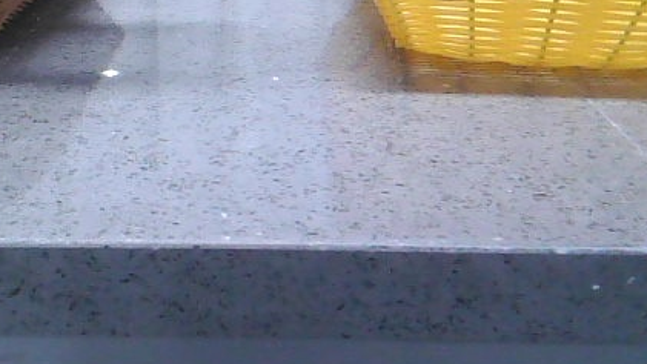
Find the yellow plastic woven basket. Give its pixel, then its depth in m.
(498, 0), 0.347 m
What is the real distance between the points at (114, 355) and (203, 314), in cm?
5.4
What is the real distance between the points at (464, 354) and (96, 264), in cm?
14.6
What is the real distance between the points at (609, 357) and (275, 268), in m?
0.140
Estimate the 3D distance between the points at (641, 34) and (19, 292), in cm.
29.4
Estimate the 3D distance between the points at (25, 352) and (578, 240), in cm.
20.6
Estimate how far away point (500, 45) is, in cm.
36.6
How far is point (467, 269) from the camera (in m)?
0.252
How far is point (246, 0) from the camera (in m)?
0.877
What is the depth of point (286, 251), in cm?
25.1
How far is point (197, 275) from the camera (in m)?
0.255
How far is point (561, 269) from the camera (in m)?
0.251
